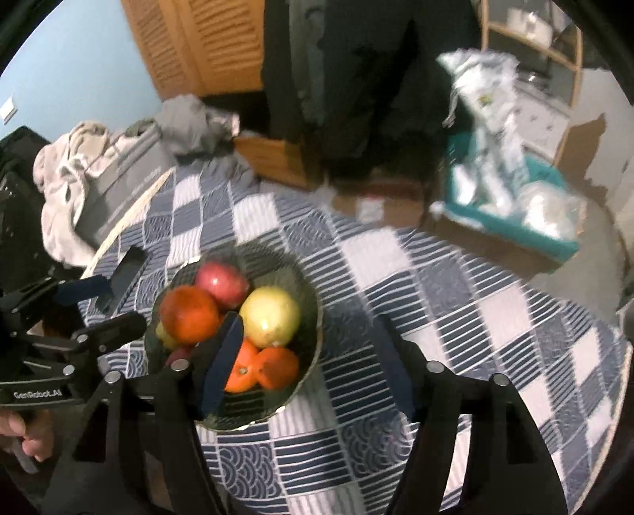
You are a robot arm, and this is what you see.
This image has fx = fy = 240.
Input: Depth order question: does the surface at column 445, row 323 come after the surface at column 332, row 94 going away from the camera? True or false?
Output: False
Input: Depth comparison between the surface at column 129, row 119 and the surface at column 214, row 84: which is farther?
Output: surface at column 129, row 119
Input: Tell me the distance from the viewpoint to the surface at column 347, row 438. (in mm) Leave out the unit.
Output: 201
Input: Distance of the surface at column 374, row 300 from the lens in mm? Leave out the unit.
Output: 278
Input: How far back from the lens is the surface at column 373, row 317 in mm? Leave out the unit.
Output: 260
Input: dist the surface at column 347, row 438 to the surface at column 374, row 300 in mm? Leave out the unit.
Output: 163
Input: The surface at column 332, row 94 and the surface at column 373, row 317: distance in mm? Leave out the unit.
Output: 425
